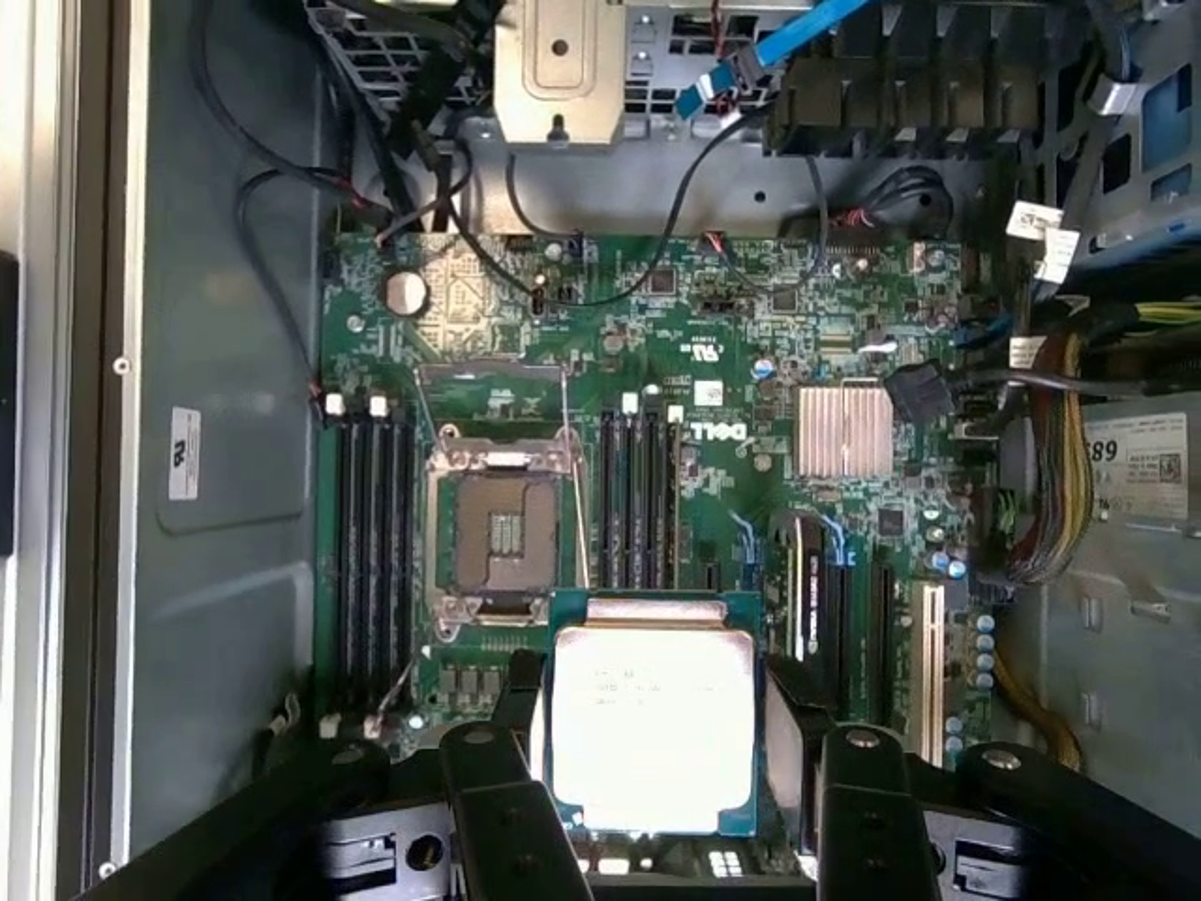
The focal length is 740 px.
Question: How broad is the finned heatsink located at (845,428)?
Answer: 1.8 in

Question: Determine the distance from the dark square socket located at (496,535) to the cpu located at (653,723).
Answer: 8.8 in

